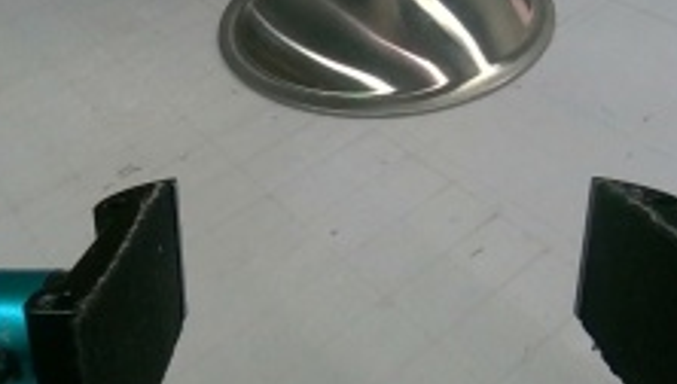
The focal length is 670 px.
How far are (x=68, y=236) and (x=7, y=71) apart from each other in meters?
0.120

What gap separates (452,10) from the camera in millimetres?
283

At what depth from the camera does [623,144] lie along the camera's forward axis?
0.756 feet

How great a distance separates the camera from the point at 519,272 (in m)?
0.196

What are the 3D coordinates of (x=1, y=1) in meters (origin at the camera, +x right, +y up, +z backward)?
(-0.181, 0.103, -0.349)

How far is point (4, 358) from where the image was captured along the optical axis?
7.1 cm

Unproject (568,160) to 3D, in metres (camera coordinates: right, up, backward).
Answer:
(0.078, 0.011, -0.228)

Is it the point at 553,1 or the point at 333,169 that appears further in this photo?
the point at 553,1

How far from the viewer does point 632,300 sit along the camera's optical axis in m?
0.091

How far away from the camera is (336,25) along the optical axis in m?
0.284

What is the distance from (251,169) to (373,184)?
0.045 m

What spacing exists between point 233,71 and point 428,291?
139mm

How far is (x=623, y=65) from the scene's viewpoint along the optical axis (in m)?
0.262

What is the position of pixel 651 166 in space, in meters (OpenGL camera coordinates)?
(0.103, 0.009, -0.222)

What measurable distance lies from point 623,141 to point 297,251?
11.9cm

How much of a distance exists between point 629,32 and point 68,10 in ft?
0.869

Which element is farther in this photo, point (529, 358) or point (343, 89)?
point (343, 89)

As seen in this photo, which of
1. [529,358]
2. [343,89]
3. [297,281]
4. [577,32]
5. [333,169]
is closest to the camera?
[529,358]

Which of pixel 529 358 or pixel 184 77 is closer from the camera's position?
pixel 529 358

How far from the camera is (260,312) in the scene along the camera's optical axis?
194 mm

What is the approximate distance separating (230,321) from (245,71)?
0.405ft

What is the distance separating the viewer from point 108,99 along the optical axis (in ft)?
0.907

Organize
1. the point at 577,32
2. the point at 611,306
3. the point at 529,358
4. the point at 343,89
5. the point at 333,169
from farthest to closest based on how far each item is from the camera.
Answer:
1. the point at 577,32
2. the point at 343,89
3. the point at 333,169
4. the point at 529,358
5. the point at 611,306
